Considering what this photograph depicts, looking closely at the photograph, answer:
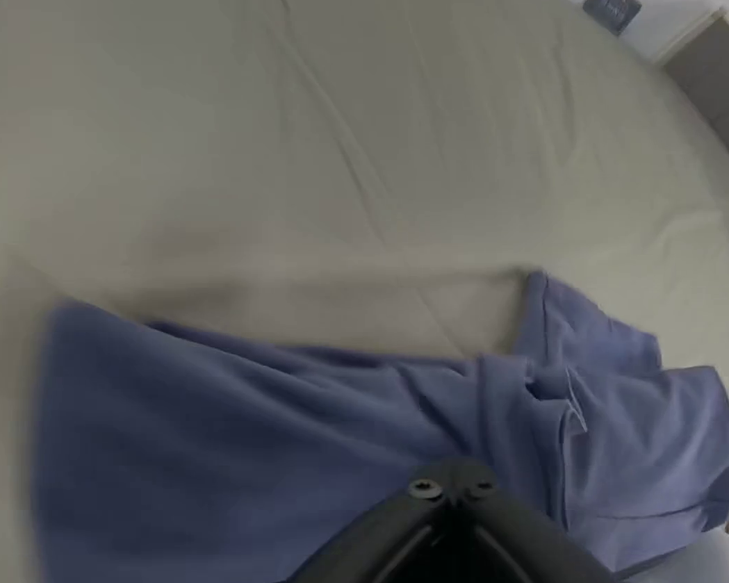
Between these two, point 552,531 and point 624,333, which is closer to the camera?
point 552,531

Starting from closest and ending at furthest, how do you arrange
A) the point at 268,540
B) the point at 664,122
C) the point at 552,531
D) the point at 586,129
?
1. the point at 552,531
2. the point at 268,540
3. the point at 586,129
4. the point at 664,122

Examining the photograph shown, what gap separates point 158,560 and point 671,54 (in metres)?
1.649

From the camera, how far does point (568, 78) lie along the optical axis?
50.0cm

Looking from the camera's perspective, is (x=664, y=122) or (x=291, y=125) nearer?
(x=291, y=125)

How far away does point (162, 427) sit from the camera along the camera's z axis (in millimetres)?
161

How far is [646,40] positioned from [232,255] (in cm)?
145.5

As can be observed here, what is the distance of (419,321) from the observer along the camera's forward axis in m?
0.226

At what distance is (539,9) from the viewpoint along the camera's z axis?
0.639m

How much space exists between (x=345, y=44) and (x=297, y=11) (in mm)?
62

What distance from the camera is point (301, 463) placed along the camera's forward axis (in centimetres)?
17.3

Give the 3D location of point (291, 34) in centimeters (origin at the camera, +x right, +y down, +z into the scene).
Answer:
(-7.2, -21.3, 28.8)

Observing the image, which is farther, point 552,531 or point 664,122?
point 664,122

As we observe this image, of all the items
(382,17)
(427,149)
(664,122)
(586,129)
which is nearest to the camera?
(427,149)

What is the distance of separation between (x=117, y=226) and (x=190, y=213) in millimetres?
41

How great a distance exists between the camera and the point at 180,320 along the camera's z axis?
0.590 ft

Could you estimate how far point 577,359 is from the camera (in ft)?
0.805

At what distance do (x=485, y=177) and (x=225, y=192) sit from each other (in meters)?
0.201

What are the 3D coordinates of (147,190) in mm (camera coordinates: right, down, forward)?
(-122, -53, 197)

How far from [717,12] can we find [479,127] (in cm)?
134.9

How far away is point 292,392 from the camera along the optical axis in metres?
0.180

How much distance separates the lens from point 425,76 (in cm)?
33.4

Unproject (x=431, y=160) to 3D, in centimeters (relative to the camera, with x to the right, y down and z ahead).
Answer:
(4.9, -10.0, 28.7)
